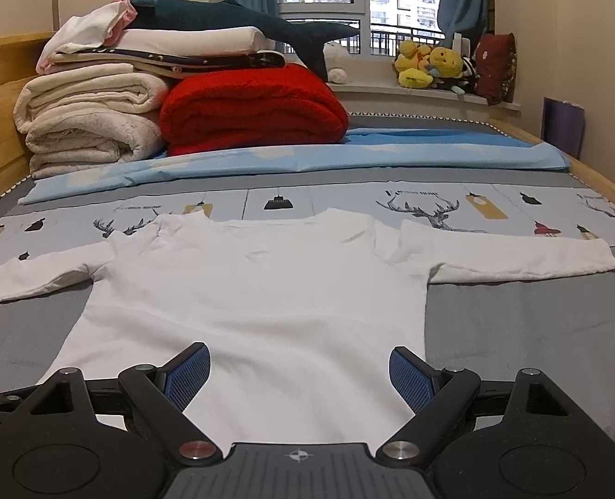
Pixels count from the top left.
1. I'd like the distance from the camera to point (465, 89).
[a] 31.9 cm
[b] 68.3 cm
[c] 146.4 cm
c
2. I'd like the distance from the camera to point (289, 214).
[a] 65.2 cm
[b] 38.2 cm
a
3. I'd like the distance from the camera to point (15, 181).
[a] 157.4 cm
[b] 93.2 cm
b
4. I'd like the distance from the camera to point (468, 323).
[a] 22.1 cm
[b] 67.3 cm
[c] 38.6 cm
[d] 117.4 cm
c
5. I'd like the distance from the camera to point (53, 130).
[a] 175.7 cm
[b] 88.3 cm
b
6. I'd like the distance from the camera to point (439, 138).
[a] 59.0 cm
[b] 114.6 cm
b
